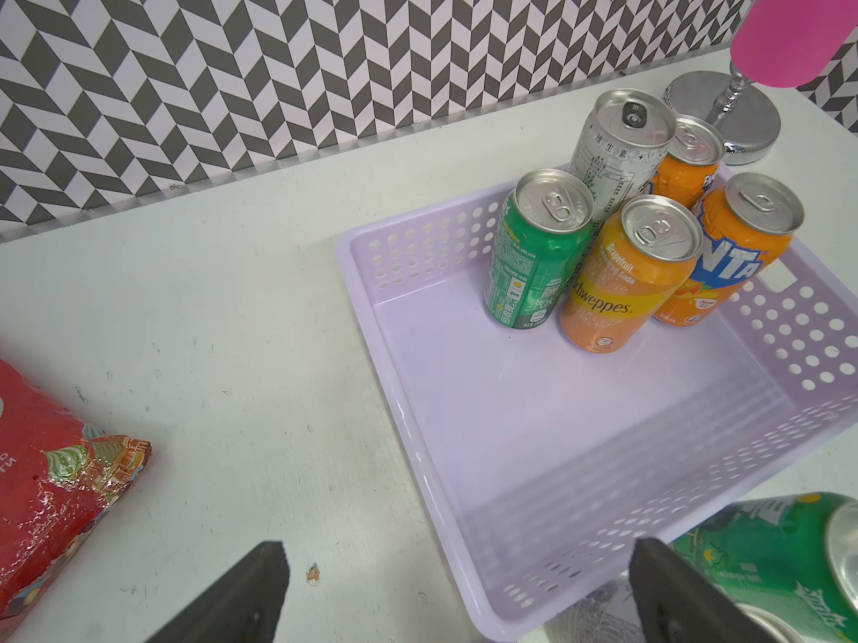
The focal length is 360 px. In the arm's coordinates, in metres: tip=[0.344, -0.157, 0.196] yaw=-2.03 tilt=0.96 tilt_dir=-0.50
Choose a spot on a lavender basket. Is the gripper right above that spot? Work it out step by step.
Lavender basket: pixel (572, 451)
Going straight down, the gripper lands at: (430, 552)
Offset right in the picture ≈ 0.113 m
Offset up in the picture ≈ 0.066 m
Picture right, in the arm's axes = (cos(yaw), sin(yaw)) = (cos(-2.03), sin(-2.03)) = (-0.443, -0.896)
Picture up, in the arm's axes = (-sin(yaw), cos(yaw)) = (0.896, -0.443)
Move = offset right × picture right + offset up × picture up = 0.113 × (-0.443, -0.896) + 0.066 × (0.896, -0.443) = (0.009, -0.130) m
Goal = tip + move = (0.344, -0.157) + (0.009, -0.130) = (0.353, -0.287) m
Distance to move = √(0.009² + (-0.130)²) = 0.130 m
Lined up (within 0.02 m)? 0.130 ≥ 0.02, so no
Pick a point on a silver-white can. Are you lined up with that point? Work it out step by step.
Silver-white can: pixel (626, 137)
Going straight down, the gripper lands at: (430, 552)
Offset right in the picture ≈ 0.119 m
Offset up in the picture ≈ 0.219 m
Picture right, in the arm's axes = (cos(yaw), sin(yaw)) = (cos(-2.03), sin(-2.03)) = (-0.443, -0.896)
Picture up, in the arm's axes = (-sin(yaw), cos(yaw)) = (0.896, -0.443)
Move = offset right × picture right + offset up × picture up = 0.119 × (-0.443, -0.896) + 0.219 × (0.896, -0.443) = (0.144, -0.204) m
Goal = tip + move = (0.344, -0.157) + (0.144, -0.204) = (0.488, -0.361) m
Distance to move = √(0.144² + (-0.204)²) = 0.250 m
Lined up (within 0.02 m)? 0.250 ≥ 0.02, so no
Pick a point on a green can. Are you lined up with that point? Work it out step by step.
Green can: pixel (544, 231)
Going straight down, the gripper lands at: (430, 552)
Offset right in the picture ≈ 0.071 m
Offset up in the picture ≈ 0.175 m
Picture right, in the arm's axes = (cos(yaw), sin(yaw)) = (cos(-2.03), sin(-2.03)) = (-0.443, -0.896)
Picture up, in the arm's axes = (-sin(yaw), cos(yaw)) = (0.896, -0.443)
Move = offset right × picture right + offset up × picture up = 0.071 × (-0.443, -0.896) + 0.175 × (0.896, -0.443) = (0.125, -0.141) m
Goal = tip + move = (0.344, -0.157) + (0.125, -0.141) = (0.469, -0.298) m
Distance to move = √(0.125² + (-0.141)²) = 0.188 m
Lined up (within 0.02 m)? 0.188 ≥ 0.02, so no
